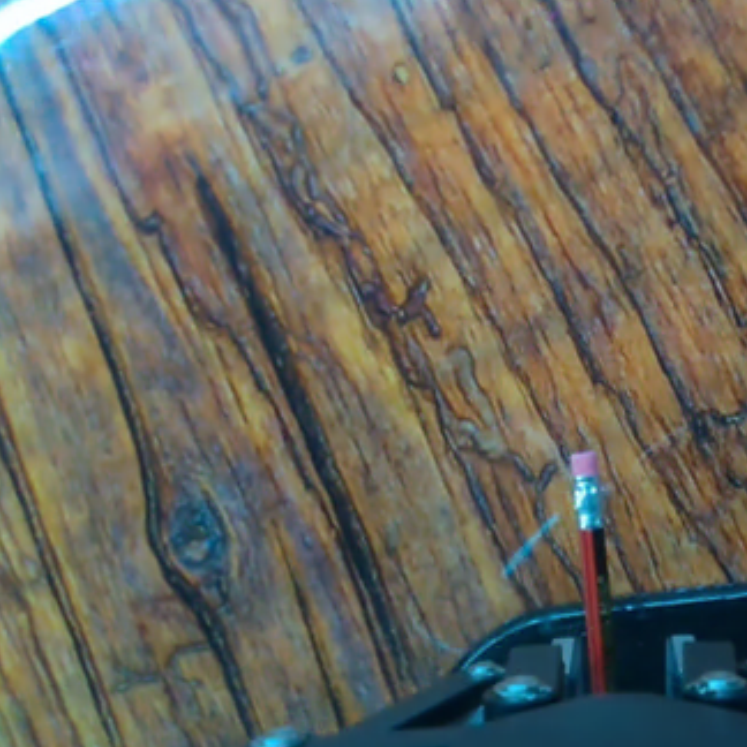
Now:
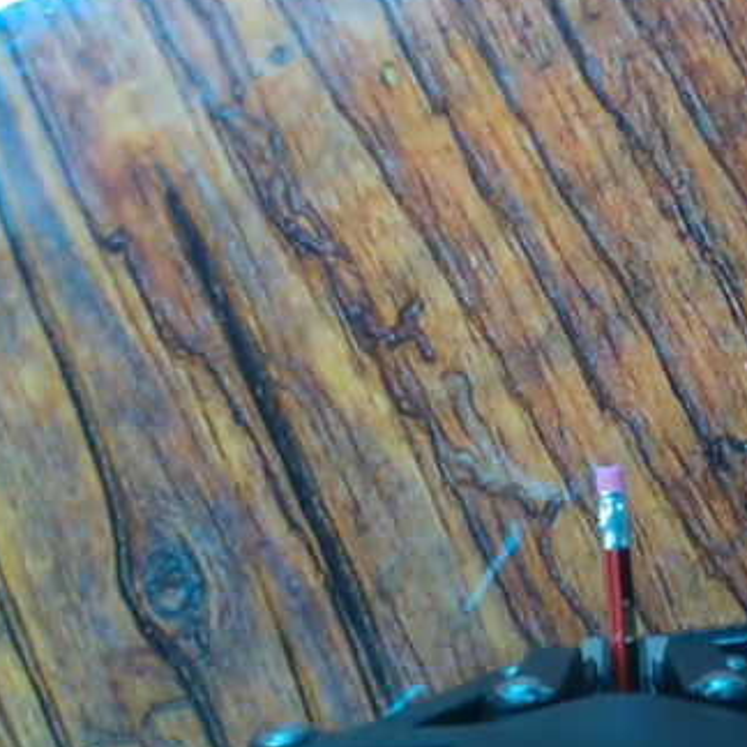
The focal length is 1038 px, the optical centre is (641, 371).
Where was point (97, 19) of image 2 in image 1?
[136, 23]
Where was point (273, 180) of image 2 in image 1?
[294, 169]
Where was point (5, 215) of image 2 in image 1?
[51, 199]
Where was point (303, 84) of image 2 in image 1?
[322, 81]
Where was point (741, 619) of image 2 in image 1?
[720, 579]
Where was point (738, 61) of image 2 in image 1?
[724, 61]
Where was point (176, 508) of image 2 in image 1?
[202, 467]
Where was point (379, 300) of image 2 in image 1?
[390, 280]
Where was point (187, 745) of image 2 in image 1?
[207, 685]
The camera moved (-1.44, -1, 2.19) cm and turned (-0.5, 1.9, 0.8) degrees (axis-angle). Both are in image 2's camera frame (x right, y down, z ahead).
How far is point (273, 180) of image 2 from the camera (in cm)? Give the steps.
Same point in image 1: (294, 169)
Lens distortion: small
With the camera's turn undone = (294, 169) rotated by (0.5, -1.9, -0.8) degrees = (252, 162)
Parallax in x = 252 - 273 = -21 px
Pixels from centre = 252 - 641 = -389 px
Depth = (focal length * move right - pixels from centre * move ahead) / parallax = (1038 * (-1.44) - (-389) * 2.19) / (-21) = (-1494.72 - (-851.91)) / (-21) = -642.81 / (-21) = 30.6 cm
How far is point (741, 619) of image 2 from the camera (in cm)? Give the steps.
Same point in image 1: (720, 579)
Lens distortion: small
With the camera's turn undone = (720, 579) rotated by (0.5, -1.9, -0.8) degrees = (688, 568)
Parallax in x = 688 - 741 = -53 px
Pixels from centre = 688 - 641 = 47 px
Depth = (focal length * move right - pixels from centre * move ahead) / parallax = (1038 * (-1.44) - 47 * 2.19) / (-53) = (-1494.72 - 102.93) / (-53) = -1597.65 / (-53) = 30.1 cm
